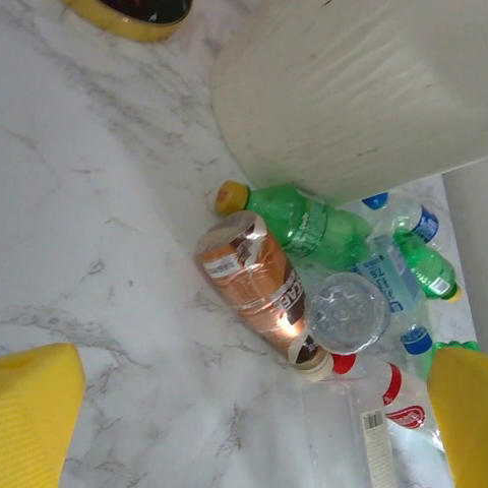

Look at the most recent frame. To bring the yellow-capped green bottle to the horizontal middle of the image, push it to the left.
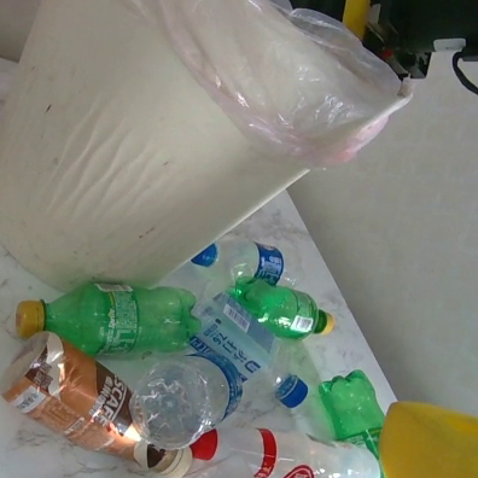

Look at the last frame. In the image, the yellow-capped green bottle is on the left.
